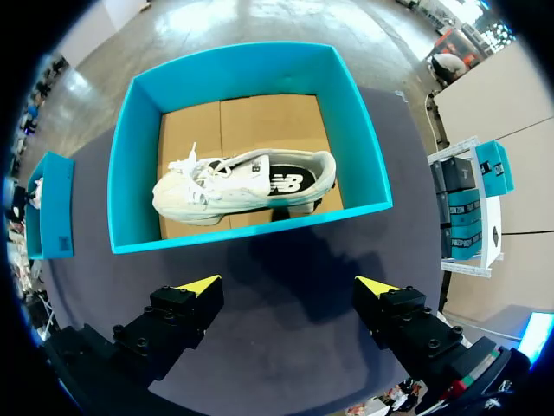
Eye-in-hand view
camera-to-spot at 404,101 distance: 16in
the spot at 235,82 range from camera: 11in
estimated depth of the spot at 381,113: 15in
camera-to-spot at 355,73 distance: 52in
